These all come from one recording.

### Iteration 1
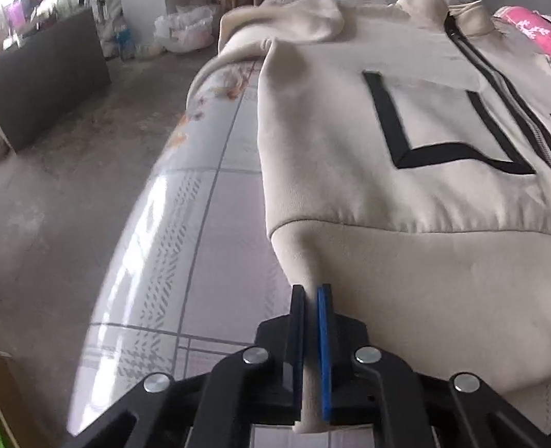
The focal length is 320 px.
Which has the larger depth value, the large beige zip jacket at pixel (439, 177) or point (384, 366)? The large beige zip jacket at pixel (439, 177) is deeper.
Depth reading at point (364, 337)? That's 8.8 centimeters.
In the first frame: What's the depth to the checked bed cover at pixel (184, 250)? Somewhere near 15.4 centimeters.
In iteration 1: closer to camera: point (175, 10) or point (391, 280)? Point (391, 280) is nearer.

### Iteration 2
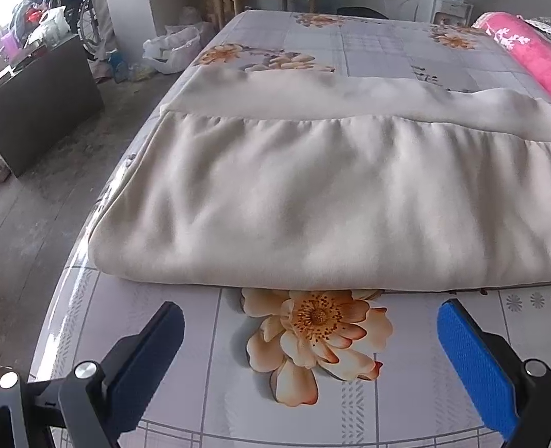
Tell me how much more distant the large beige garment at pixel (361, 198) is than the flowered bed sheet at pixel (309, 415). Depth difference is 5.2 centimeters.
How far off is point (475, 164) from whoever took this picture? Maybe 21.0 centimeters.

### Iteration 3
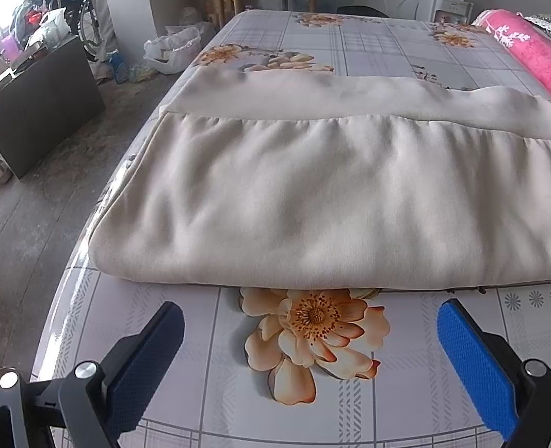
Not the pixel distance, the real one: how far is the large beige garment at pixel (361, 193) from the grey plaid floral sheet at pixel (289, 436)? Around 16.4 centimeters.
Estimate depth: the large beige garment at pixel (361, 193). Maybe 21.3 centimeters.
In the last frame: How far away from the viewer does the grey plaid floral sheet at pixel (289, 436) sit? Close to 15.2 centimeters.
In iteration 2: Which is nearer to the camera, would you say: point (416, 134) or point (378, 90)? I'd say point (416, 134).
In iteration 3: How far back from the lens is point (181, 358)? Somewhere near 18.5 centimeters.
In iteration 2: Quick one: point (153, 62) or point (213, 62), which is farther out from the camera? Looks like point (153, 62).
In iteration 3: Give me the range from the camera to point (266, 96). Approximately 29.0 centimeters.
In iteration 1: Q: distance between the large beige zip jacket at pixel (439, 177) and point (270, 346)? My estimate is 14.3 centimeters.
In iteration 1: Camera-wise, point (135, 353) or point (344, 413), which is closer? That would be point (344, 413).
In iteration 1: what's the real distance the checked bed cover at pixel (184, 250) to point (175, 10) Just about 177.9 centimeters.
